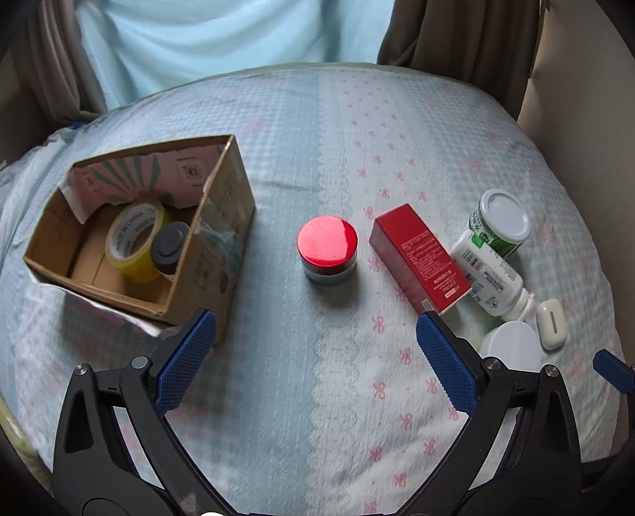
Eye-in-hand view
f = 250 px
<question>Please work out how wide the red-lidded jar seen at (327, 241) is. Roughly is fine. Answer in a sentence.</question>
<answer>I'd estimate 50 mm.</answer>
<question>From this vantage point, how far off is the tape roll seen at (144, 214)? Roughly is fine. Answer in a sentence.</question>
<answer>It's about 249 mm away.</answer>
<question>How much distance separates the camera from the cardboard box seen at (431, 280)? Roughly is fine. Answer in a sentence.</question>
<answer>It's roughly 186 mm from the lens.</answer>
